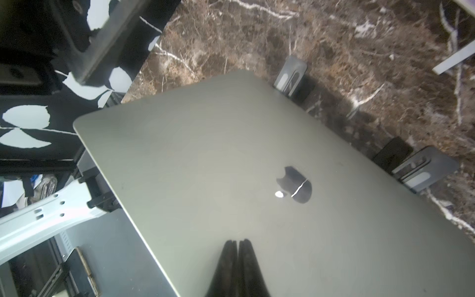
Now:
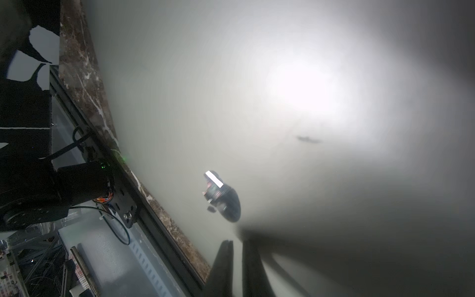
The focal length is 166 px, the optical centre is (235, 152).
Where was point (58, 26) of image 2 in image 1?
[135, 71]
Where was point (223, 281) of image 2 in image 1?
on the gripper
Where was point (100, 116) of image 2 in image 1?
hidden
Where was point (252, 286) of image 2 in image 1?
on the gripper
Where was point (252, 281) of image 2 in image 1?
on the gripper
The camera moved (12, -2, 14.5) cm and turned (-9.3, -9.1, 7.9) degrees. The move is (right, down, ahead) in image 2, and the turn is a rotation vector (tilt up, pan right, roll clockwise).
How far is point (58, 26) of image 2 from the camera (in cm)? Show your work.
Same point in image 1: (135, 71)
Lens distortion: small, but non-square pixels can throw off triangulation
Depth by eye: about 34.5 cm
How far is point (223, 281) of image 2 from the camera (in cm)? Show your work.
Same point in image 1: it moves with the camera, so can't triangulate
Depth by eye: about 6.3 cm
